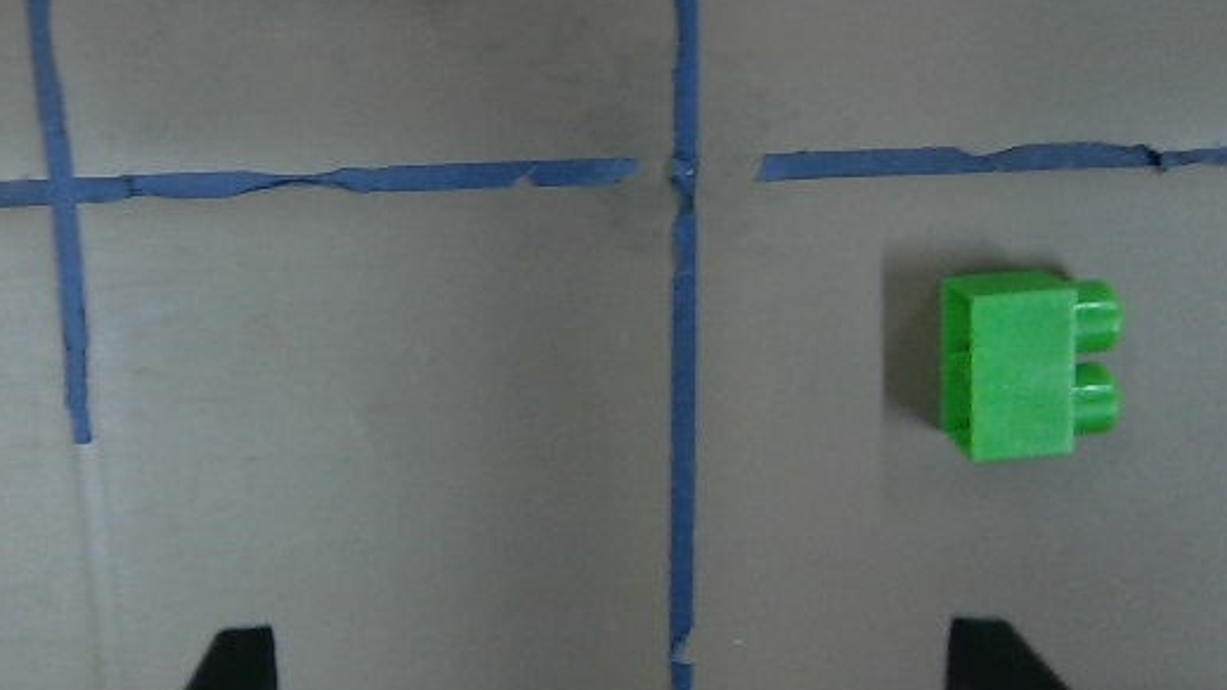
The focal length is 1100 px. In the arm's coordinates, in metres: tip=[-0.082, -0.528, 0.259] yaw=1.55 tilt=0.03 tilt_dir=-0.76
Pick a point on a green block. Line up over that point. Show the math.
Green block: pixel (1017, 329)
Spot straight below the gripper: (571, 309)
Gap right in the picture ≈ 0.158 m
Gap up in the picture ≈ -0.005 m
Picture right, in the arm's axes = (cos(yaw), sin(yaw)) = (cos(1.55), sin(1.55)) = (0.021, 1.000)
Picture up, in the arm's axes = (-sin(yaw), cos(yaw)) = (-1.000, 0.021)
Move = gap right × picture right + gap up × picture up = 0.158 × (0.021, 1.000) + (-0.005) × (-1.000, 0.021) = (0.008, 0.158) m
Goal = tip + move = (-0.082, -0.528) + (0.008, 0.158) = (-0.074, -0.370) m
Distance to move = √(0.008² + 0.158²) = 0.158 m
Lined up to begin with (within 0.02 m)? 0.158 ≥ 0.02, so no
